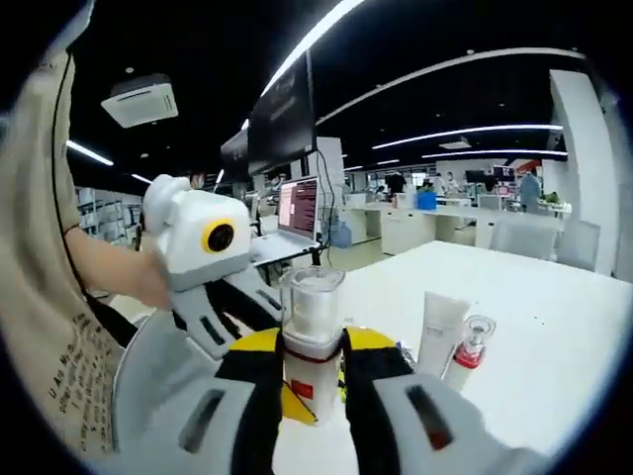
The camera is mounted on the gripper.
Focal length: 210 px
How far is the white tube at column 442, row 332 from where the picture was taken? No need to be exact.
192 millimetres
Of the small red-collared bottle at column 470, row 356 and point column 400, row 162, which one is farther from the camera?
point column 400, row 162
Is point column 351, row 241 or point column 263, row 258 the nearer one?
point column 263, row 258
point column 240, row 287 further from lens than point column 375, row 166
no
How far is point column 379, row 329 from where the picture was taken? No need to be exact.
432 millimetres
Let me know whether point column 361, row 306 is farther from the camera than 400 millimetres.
yes
